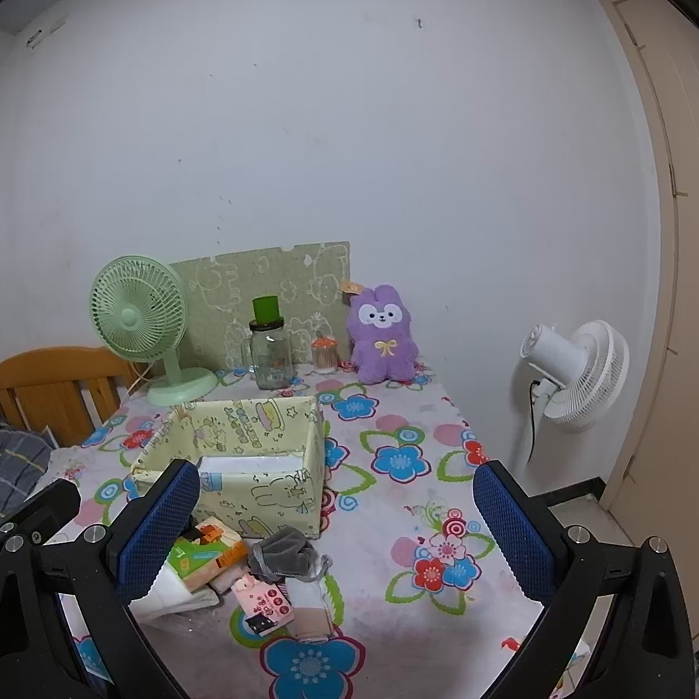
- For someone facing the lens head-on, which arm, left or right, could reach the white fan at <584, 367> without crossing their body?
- left
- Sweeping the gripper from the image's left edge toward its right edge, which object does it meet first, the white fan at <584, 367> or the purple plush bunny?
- the purple plush bunny
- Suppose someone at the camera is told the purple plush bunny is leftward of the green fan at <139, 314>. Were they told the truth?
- no
